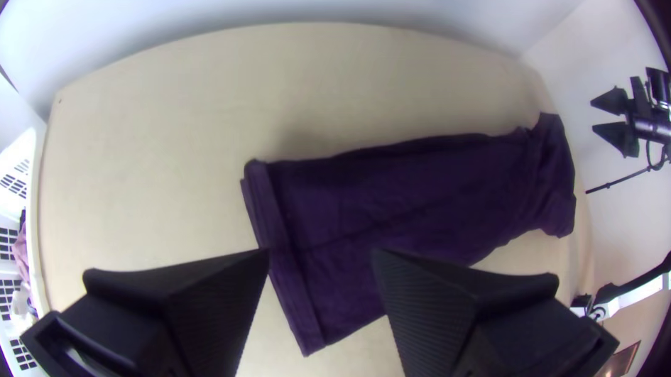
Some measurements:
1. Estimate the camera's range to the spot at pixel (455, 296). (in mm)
51
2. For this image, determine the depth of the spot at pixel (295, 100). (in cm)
26.1
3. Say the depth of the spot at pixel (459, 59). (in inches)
14.8
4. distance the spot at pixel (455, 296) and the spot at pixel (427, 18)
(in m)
0.602
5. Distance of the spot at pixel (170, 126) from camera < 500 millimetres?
Yes.
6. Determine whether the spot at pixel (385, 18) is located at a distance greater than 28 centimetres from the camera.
Yes.
